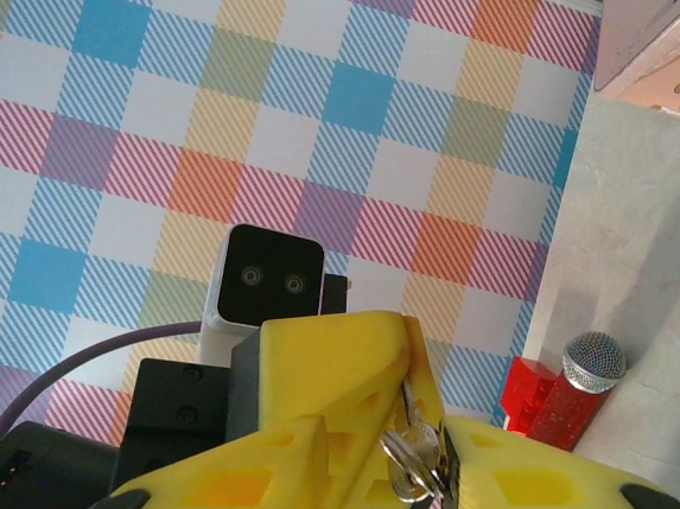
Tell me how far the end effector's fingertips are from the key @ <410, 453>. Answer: 0.7 centimetres
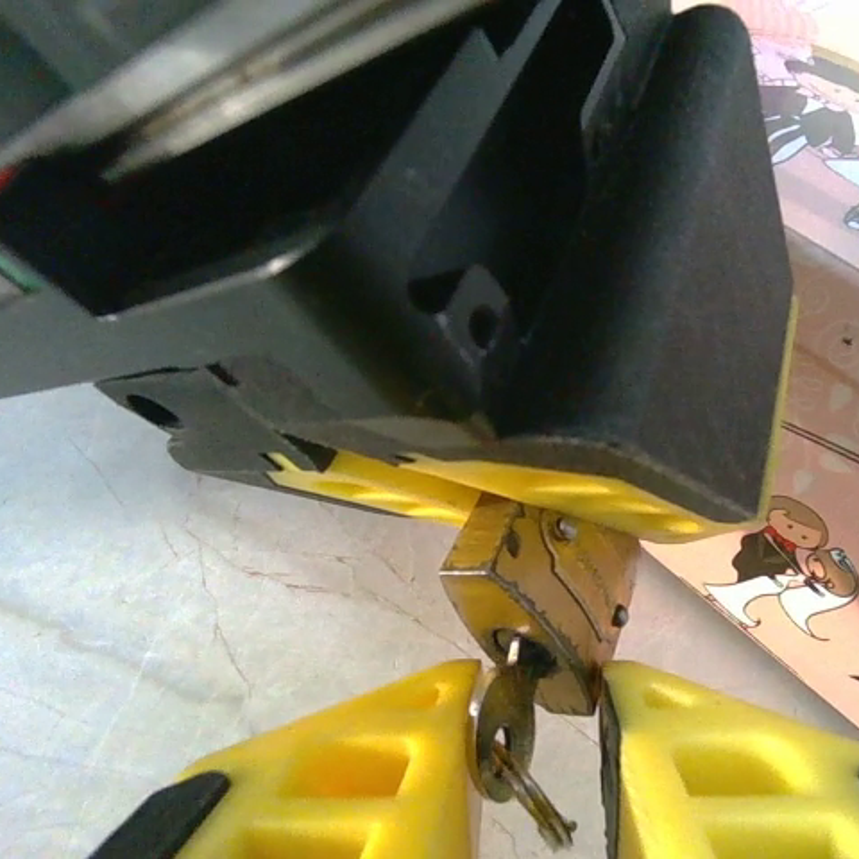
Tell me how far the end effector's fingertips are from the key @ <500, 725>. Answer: 1.3 centimetres
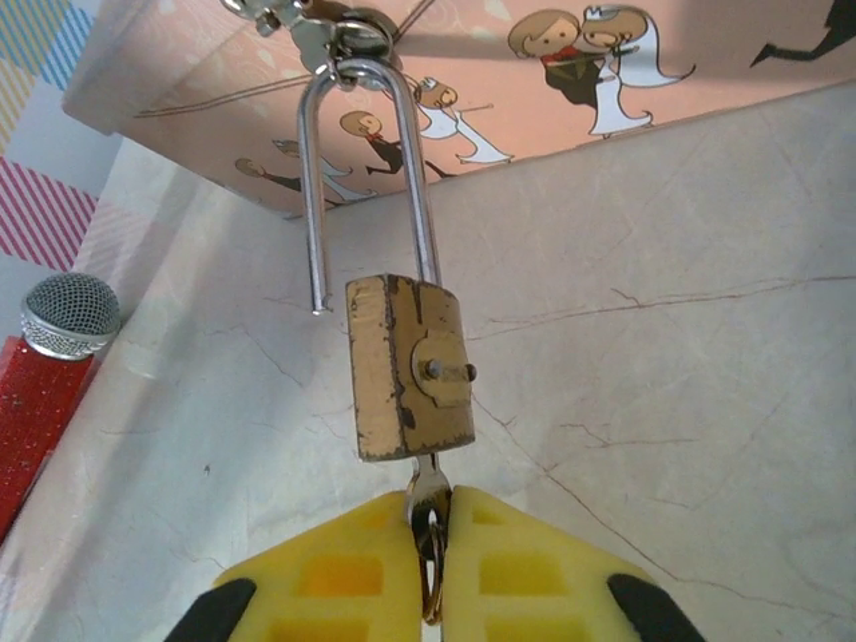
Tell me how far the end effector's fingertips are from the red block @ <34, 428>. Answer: 34.8 centimetres
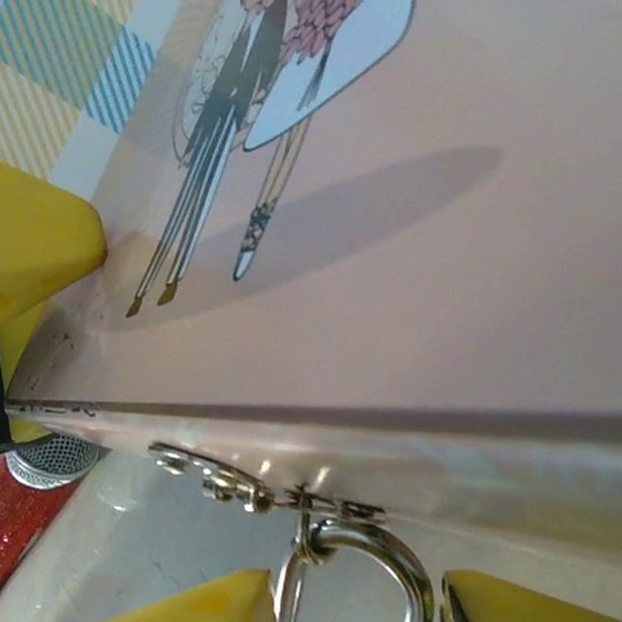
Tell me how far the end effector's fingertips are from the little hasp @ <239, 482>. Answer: 2.7 centimetres
